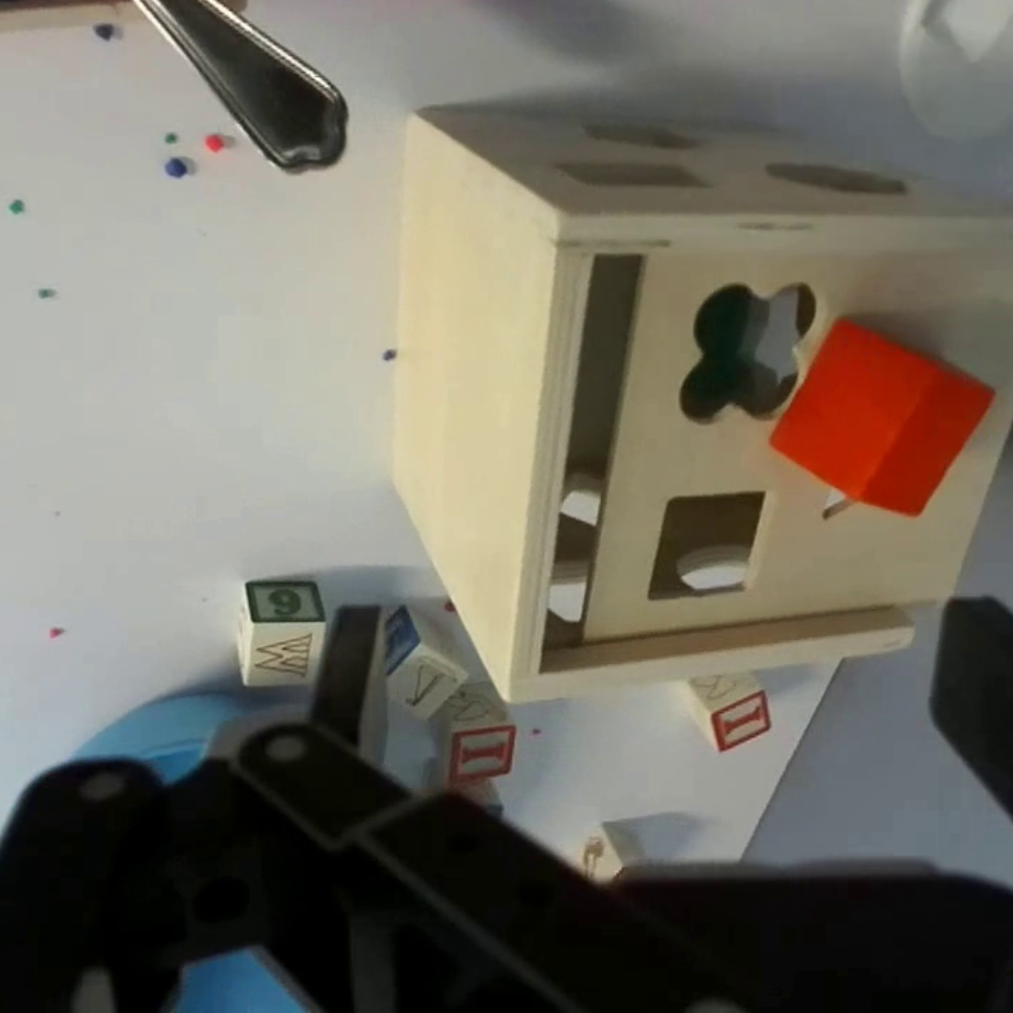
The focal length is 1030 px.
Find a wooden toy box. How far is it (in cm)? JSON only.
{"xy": [466, 353], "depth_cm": 30.5}
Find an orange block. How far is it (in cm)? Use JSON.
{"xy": [880, 417], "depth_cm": 26.3}
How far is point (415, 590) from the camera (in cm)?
44.0
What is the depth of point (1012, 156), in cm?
42.1
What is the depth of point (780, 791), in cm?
58.6
